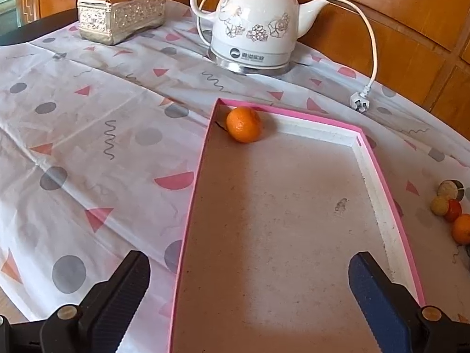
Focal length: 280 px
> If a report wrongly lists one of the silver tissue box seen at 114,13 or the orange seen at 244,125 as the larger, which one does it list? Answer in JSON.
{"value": "the orange"}
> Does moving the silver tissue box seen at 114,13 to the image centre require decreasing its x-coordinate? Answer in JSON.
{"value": "no"}
